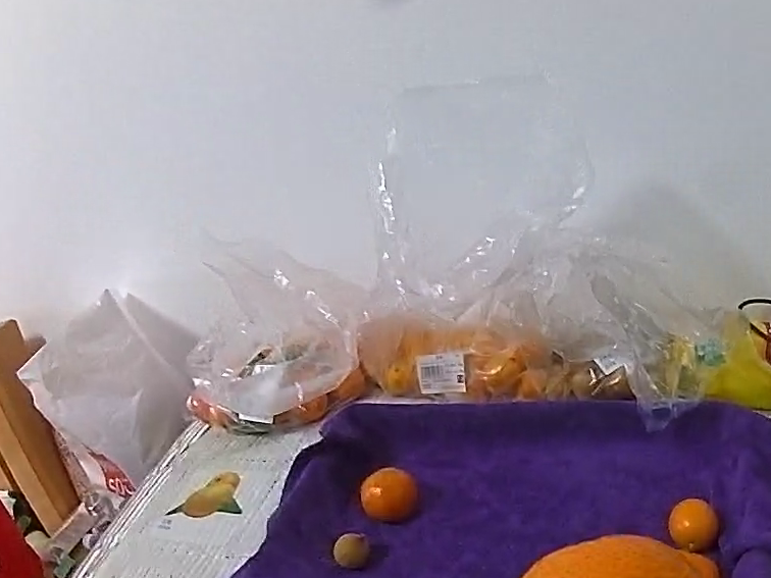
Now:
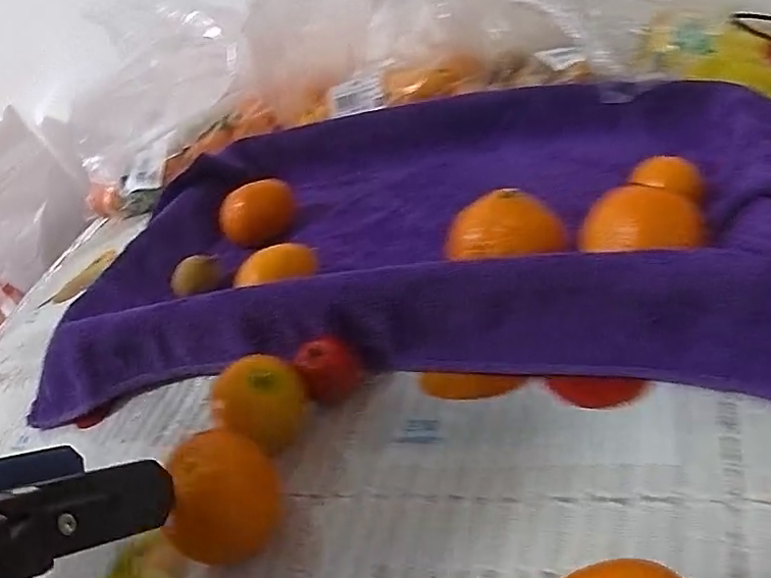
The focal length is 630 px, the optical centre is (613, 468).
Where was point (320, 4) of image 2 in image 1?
[419, 303]
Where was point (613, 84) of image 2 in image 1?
[652, 409]
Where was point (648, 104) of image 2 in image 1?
[676, 424]
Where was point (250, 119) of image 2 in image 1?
[350, 373]
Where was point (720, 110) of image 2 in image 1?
[728, 433]
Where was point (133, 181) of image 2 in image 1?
[248, 415]
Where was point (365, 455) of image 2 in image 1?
out of view
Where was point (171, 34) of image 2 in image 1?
[291, 306]
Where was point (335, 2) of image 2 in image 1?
[430, 300]
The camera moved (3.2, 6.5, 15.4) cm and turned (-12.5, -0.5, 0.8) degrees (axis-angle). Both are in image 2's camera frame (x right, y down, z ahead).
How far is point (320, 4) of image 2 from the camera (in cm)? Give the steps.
Same point in image 1: (419, 303)
Lens distortion: too large to triangulate
Depth ≈ 28.9 cm
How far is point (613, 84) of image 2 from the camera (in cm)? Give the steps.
Same point in image 1: (652, 409)
Lens distortion: too large to triangulate
Depth ≈ 29.9 cm
